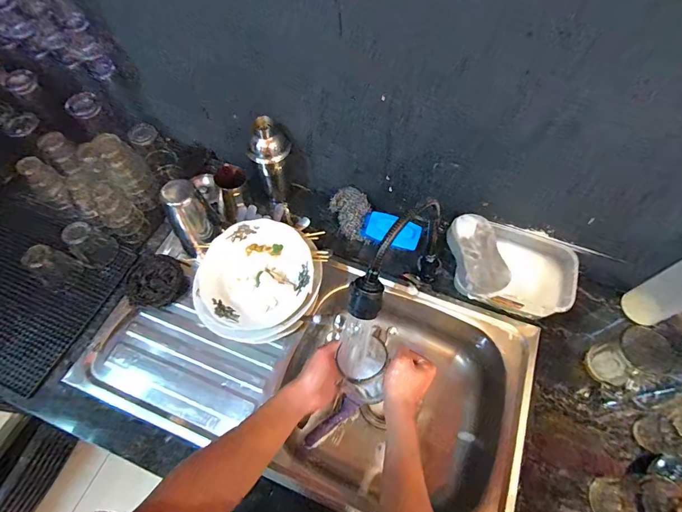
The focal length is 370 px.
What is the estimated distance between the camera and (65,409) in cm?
61.6

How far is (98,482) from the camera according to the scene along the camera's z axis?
1.31 m

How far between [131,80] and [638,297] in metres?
1.07

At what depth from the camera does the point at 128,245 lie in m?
0.76

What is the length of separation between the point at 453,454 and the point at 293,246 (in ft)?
1.59

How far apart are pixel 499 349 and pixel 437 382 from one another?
0.519 ft

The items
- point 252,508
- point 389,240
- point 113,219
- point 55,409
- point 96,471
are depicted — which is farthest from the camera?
point 96,471

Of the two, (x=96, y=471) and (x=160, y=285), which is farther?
(x=96, y=471)

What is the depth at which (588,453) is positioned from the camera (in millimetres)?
594

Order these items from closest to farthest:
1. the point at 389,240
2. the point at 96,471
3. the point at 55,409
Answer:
the point at 389,240
the point at 55,409
the point at 96,471

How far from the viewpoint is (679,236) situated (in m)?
0.60

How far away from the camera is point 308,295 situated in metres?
0.60

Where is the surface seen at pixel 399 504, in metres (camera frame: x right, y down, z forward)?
(0.067, 0.285, 0.426)

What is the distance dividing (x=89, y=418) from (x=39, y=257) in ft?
1.00

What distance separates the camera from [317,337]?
29.72 inches

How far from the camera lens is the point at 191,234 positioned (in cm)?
67.5

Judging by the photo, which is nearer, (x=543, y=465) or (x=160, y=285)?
(x=543, y=465)

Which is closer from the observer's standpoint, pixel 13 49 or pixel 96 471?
pixel 13 49

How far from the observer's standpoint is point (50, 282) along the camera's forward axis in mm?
716

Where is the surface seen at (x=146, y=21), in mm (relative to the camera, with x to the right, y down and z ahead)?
(-367, -442, 702)

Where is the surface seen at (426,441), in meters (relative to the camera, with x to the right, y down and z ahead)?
(0.166, 0.360, 0.722)

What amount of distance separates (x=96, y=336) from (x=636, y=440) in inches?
36.91

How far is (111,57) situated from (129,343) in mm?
546
